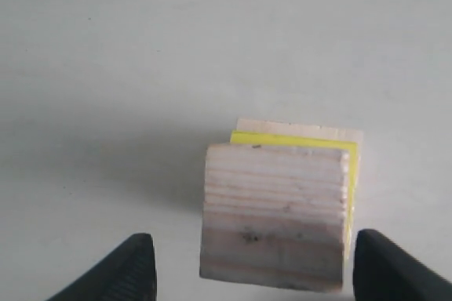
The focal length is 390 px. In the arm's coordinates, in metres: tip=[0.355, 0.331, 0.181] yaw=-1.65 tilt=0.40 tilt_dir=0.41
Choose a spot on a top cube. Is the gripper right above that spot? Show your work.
Top cube: pixel (274, 215)
Spot straight below the gripper: (260, 250)
Offset right in the image ≈ 0.004 m
Offset up in the image ≈ 0.011 m
Image right, in the arm's axes = (cos(yaw), sin(yaw)) = (cos(-1.65), sin(-1.65)) = (-0.079, -0.997)
Image up, in the arm's axes = (-sin(yaw), cos(yaw)) = (0.997, -0.079)
Move = offset right * image right + offset up * image up = 0.004 * (-0.079, -0.997) + 0.011 * (0.997, -0.079) = (0.011, -0.005) m
New position = tip + move = (0.355, 0.331) + (0.011, -0.005) = (0.366, 0.326) m
Distance to move = sqrt(0.011^2 + (-0.005)^2) = 0.012 m
Lined up (within 0.02 m)? 0.012 < 0.02, so yes
